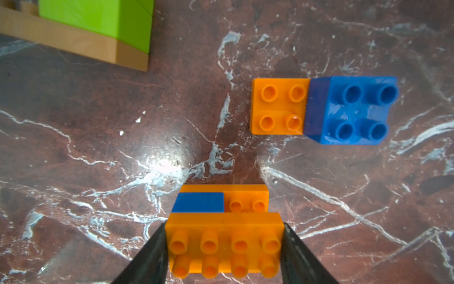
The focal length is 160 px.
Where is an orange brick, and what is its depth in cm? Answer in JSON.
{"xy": [279, 96], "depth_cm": 9.4}
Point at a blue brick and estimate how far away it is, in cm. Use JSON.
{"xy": [349, 103], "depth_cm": 7.4}
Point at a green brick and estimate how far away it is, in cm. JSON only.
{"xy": [120, 19], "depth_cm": 6.7}
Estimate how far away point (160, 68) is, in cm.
10.0
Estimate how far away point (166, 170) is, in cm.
11.8
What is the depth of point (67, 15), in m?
0.065
